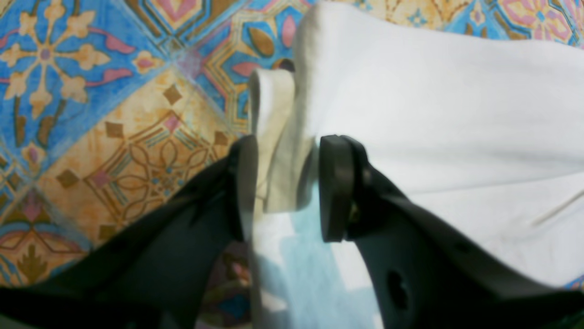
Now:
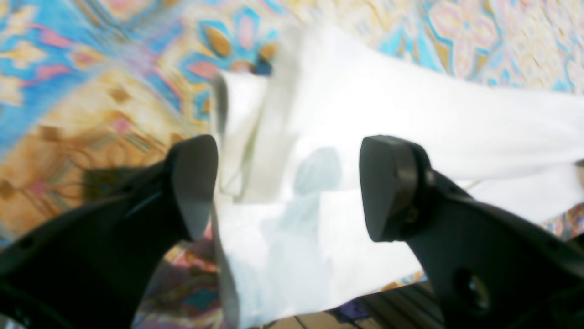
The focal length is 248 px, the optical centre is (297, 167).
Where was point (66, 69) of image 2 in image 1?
[130, 73]
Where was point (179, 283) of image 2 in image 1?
[216, 285]
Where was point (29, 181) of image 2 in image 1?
[94, 172]
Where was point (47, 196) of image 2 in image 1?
[107, 187]
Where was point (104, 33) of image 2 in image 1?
[164, 41]
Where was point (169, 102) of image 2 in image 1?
[214, 101]
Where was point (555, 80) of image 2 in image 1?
out of view
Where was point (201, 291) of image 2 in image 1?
[237, 297]
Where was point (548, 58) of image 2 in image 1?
out of view
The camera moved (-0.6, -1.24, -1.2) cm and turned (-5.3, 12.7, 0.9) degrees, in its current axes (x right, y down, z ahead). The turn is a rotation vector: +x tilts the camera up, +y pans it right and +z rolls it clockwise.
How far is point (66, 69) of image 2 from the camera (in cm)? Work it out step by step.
Same point in image 1: (130, 73)
Lens distortion: small
Without the rotation = (130, 73) rotated by (5.3, -12.7, -0.9) degrees = (21, 26)
Parallax in x = 21 − 66 = -45 px
Pixels from centre = 21 − 297 = -276 px
Depth = (focal length × move right − pixels from centre × move ahead) ÷ parallax = (248 × (-0.6) − (-276) × (-1.2)) ÷ (-45) = (-148.8 − 331.2) ÷ (-45) = -480 ÷ (-45) = 10.7 cm
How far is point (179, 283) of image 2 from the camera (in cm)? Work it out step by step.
Same point in image 1: (216, 285)
Lens distortion: small
Without the rotation = (216, 285) rotated by (5.3, -12.7, -0.9) degrees = (156, 270)
Parallax in x = 156 − 179 = -23 px
Pixels from centre = 156 − 297 = -141 px
Depth = (focal length × move right − pixels from centre × move ahead) ÷ parallax = (248 × (-0.6) − (-141) × (-1.2)) ÷ (-23) = (-148.8 − 169.2) ÷ (-23) = -318 ÷ (-23) = 13.8 cm
